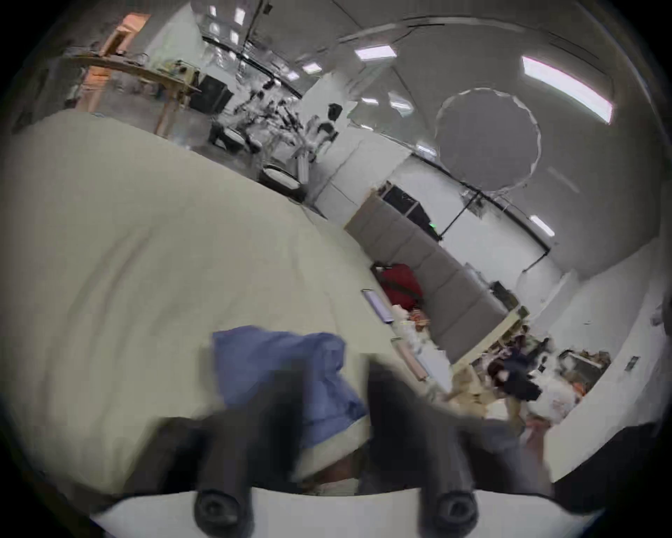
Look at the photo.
Please tell me the depth of point (352, 181) as seen from the camera. A rough figure will do. 3.0 metres.
If you measured from the camera, would point (338, 173) or point (400, 153) be closer? Point (400, 153).
What is the distance between point (301, 139) and point (338, 173), measured point to point? A rough figure will do. 1.3 metres.
Please compare point (323, 216) and point (447, 378) and say which is nearer to the camera. Point (447, 378).
Distance from camera: which is greater, point (192, 381) or point (301, 139)? Point (301, 139).
